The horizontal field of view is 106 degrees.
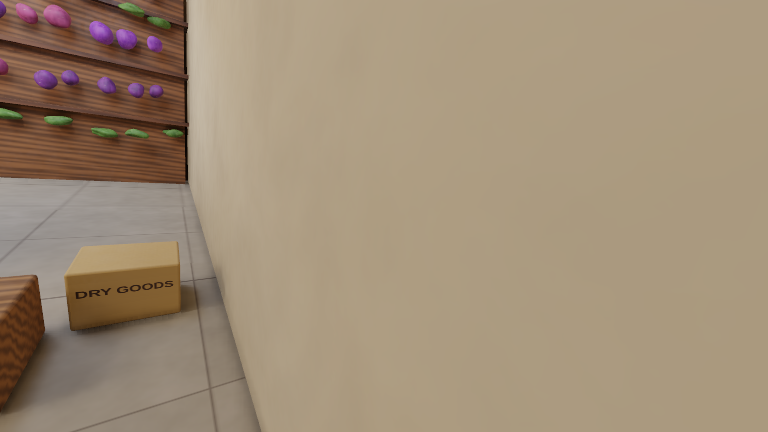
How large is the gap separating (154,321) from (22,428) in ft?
1.175

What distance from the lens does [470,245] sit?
185 mm

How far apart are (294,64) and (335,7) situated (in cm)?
13.4

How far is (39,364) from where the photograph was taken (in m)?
0.722

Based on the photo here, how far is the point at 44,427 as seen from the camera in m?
0.589

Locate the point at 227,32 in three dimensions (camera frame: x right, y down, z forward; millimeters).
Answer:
(-479, -562, 898)

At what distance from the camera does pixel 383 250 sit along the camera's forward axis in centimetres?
26.1

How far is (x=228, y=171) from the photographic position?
93.4cm

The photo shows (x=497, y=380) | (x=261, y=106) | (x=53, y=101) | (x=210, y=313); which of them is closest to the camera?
(x=497, y=380)

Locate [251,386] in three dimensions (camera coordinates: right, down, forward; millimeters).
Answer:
(-325, 418, 720)

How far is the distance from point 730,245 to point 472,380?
0.142m

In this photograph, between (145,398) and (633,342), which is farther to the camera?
(145,398)

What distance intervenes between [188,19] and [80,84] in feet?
3.106

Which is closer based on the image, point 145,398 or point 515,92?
point 515,92

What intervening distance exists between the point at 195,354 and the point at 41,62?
8.951 feet

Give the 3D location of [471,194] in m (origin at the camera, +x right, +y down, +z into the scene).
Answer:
(0.055, -0.013, 0.184)

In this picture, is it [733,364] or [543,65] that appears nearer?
[733,364]

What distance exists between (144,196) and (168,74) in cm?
105.9

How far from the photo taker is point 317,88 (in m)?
0.369

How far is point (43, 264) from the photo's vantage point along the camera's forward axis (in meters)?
1.142

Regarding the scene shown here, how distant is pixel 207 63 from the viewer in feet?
4.435

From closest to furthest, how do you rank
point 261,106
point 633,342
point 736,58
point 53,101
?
1. point 736,58
2. point 633,342
3. point 261,106
4. point 53,101

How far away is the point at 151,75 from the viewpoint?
243.7 centimetres
